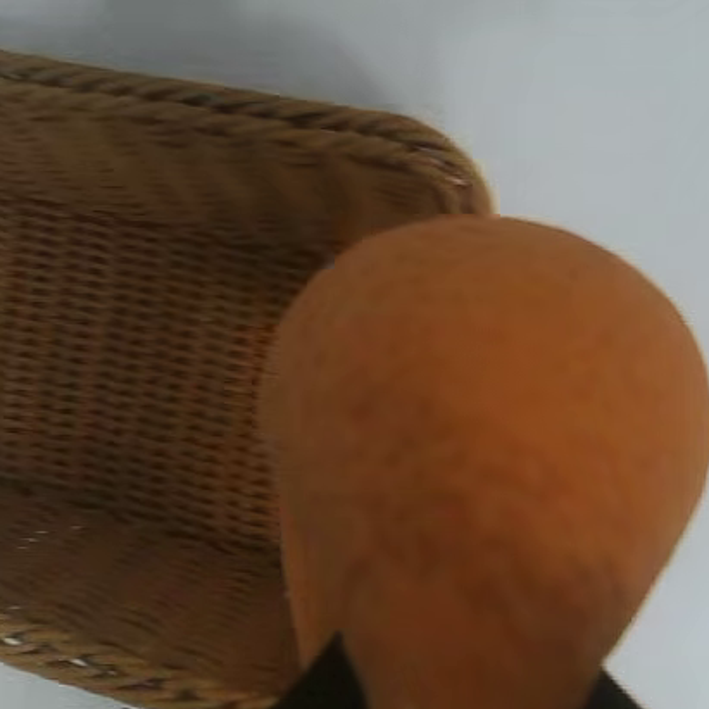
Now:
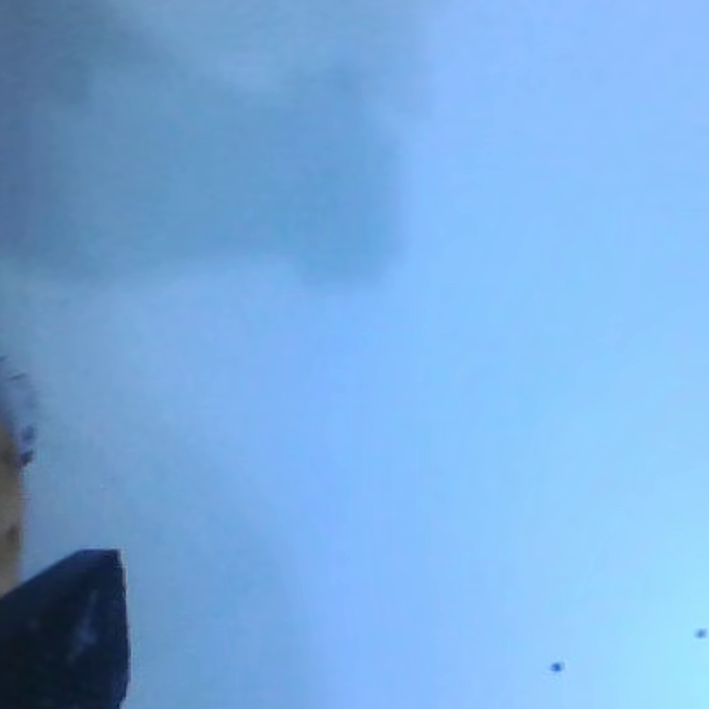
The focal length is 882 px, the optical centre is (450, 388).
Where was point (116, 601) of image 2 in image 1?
on the gripper
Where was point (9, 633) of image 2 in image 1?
on the gripper
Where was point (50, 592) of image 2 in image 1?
on the gripper
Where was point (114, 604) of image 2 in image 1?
on the gripper
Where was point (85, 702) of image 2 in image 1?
on the gripper
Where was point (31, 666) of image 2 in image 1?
on the gripper
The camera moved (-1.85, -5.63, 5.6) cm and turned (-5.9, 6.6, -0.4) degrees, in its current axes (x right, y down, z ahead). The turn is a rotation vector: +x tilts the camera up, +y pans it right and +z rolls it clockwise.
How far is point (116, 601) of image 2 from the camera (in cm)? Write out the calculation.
Match in image 1: it moves with the camera, so can't triangulate
Depth ≈ 11.6 cm
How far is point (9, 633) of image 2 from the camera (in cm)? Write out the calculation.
Match in image 1: it moves with the camera, so can't triangulate
Depth ≈ 9.3 cm
